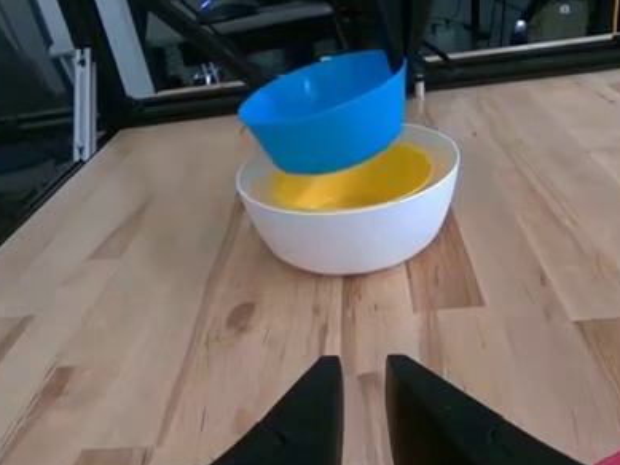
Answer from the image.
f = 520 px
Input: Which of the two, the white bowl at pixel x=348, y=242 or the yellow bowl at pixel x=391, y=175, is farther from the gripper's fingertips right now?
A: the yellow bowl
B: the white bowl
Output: A
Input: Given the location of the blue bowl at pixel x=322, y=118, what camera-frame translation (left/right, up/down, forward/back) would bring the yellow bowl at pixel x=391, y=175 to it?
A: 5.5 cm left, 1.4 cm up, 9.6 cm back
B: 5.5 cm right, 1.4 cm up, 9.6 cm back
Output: A
